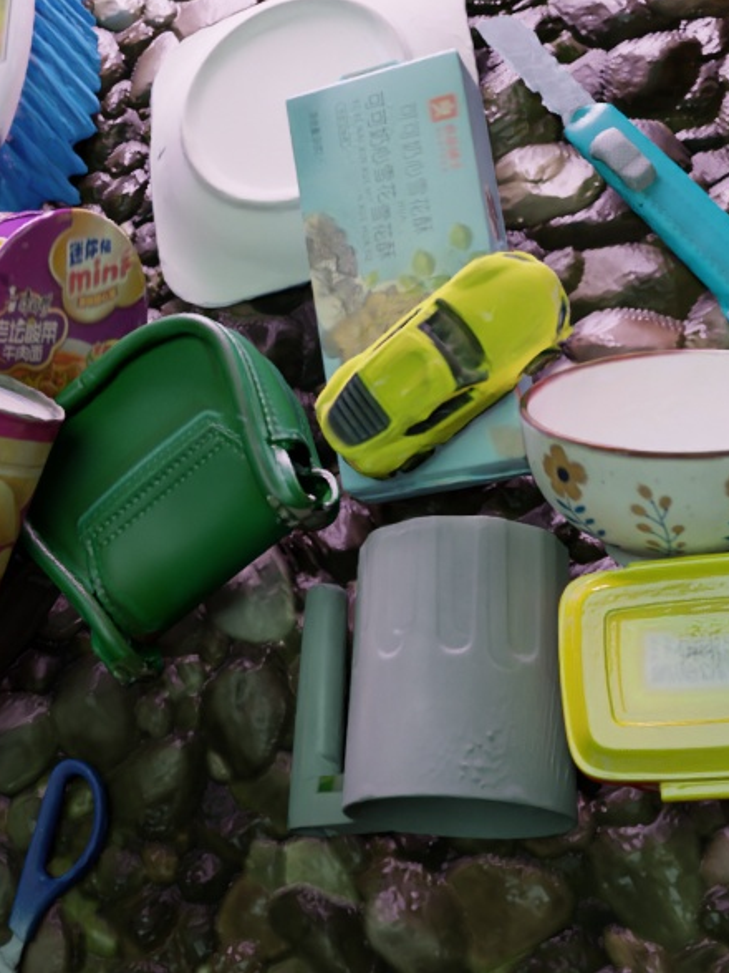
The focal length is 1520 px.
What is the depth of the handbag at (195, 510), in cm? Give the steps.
Edges: (46, 577), (284, 381)
Actual size ≈ 12.7 cm
Size in the image = √((284 − 46)² + (577 − 381)²) = 308 px
Depth = focal length × actual size / size in the image = 1520 × 12.7 / 308 = 62.7 cm
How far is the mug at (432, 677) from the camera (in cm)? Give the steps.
Edges: (432, 517), (432, 836)
Actual size ≈ 12.0 cm
Size in the image = 836 − 517 = 319 px
Depth = focal length × actual size / size in the image = 1520 × 12.0 / 319 = 57.2 cm
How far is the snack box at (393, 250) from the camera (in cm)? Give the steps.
Edges: (379, 70), (442, 493)
Actual size ≈ 17.5 cm
Size in the image = √((442 − 379)² + (493 − 70)²) = 428 px
Depth = focal length × actual size / size in the image = 1520 × 17.5 / 428 = 62.1 cm
